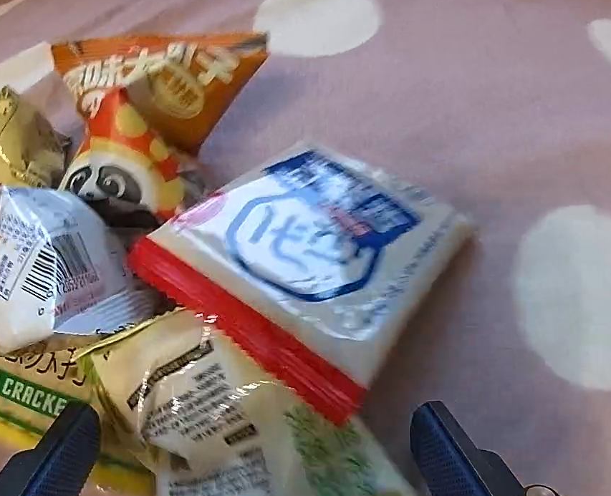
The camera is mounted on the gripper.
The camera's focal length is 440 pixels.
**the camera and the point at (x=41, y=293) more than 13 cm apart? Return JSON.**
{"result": false}

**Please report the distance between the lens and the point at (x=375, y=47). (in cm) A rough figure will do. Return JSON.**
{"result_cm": 20}

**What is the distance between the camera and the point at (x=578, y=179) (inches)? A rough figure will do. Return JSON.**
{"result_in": 6}

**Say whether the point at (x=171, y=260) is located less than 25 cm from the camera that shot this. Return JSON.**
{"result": true}

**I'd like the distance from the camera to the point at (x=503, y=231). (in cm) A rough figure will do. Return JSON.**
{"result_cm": 14}

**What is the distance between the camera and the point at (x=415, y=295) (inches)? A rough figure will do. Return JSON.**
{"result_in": 4}

